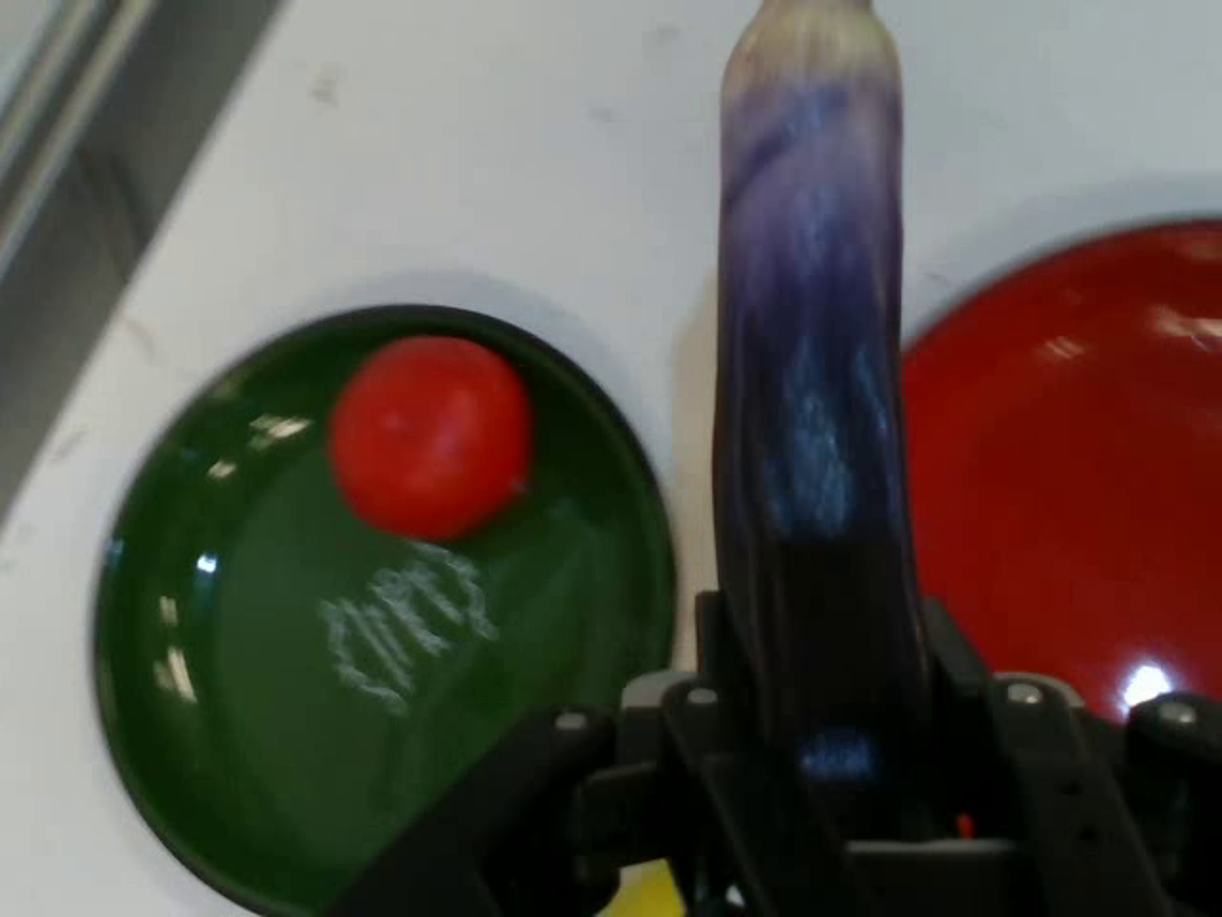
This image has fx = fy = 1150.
1. From the camera's point of view, is the eggplant or the green plate located at (212, 726) farther away?
Options: the green plate | the eggplant
the green plate
2. How far from the green plate located at (212, 726) is the eggplant located at (812, 383)?
Options: 0.670 m | 0.359 m | 1.251 m
0.359 m
3. Edge to edge, how wide is the tomato?
Options: 0.069 m | 0.149 m | 0.032 m | 0.015 m
0.069 m
